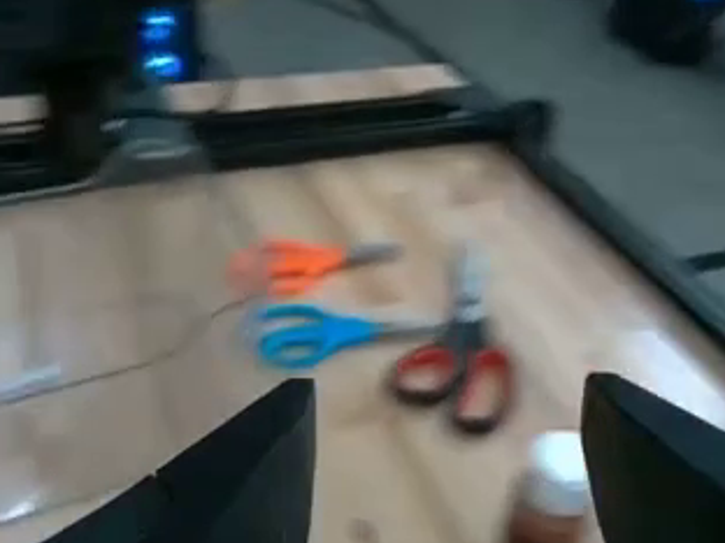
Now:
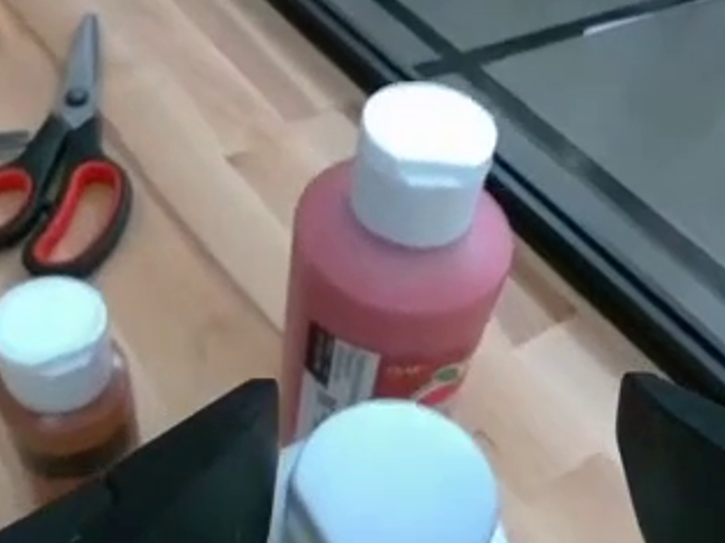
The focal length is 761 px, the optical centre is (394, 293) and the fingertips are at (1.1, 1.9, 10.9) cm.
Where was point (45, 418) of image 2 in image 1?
[551, 520]
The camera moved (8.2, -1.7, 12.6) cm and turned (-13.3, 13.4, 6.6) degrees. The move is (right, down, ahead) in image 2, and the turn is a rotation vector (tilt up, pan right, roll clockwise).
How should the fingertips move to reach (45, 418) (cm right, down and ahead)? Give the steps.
In image 1: (551, 520)
Lens distortion: small
With the camera's turn undone = (551, 520) rotated by (13.3, -13.4, -6.6) degrees = (382, 326)
Shift in x = 382 - 45 = 337 px
Pixels from centre = 382 - 394 = -12 px
Depth = (focal length × move right - pixels from centre × move ahead) / shift = (761 × 8.2 - (-12) × 12.6) / 337 = (6240.2 - (-151.2)) / 337 = 6391.4 / 337 = 19.0 cm
Right of the camera = (x - centre x) × depth / focal length = (45 - 394) × 19.0 / 761 = -8.7 cm
Down from the camera = (y - centre y) × depth / focal length = (418 - 293) × 19.0 / 761 = 3.1 cm
Offset = (right, down, depth) - fingertips = (-8.7, 3.1, 19.0) - (1.1, 1.9, 10.9) = (-9.8, 1.2, 8.1) cm
Is that point where the fingertips would close? no
